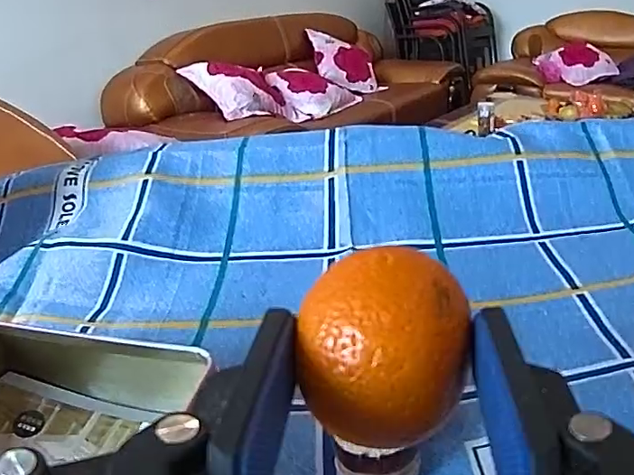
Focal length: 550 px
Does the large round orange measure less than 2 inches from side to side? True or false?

true

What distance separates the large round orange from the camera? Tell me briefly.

It's roughly 4.2 inches from the lens.

